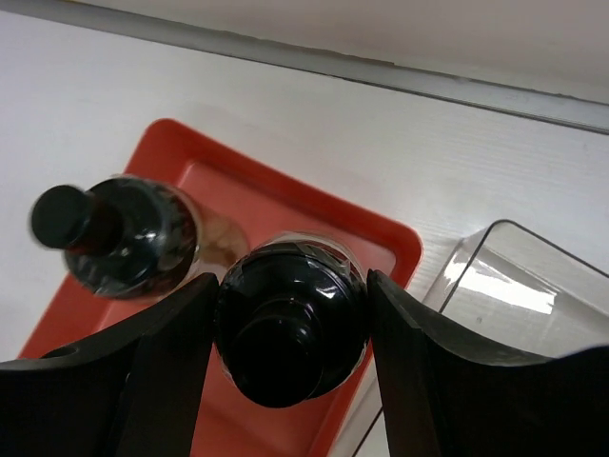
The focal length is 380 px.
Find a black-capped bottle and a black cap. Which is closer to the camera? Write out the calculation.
Black-capped bottle: pixel (292, 314), depth ≈ 10.2 cm
Black cap: pixel (70, 219), depth ≈ 13.2 cm
Depths: 10.2 < 13.2
Answer: black-capped bottle
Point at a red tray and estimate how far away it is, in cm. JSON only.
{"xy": [265, 200], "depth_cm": 27.3}
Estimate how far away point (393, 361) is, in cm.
10.5
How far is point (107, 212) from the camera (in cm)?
14.1
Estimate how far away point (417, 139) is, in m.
0.272
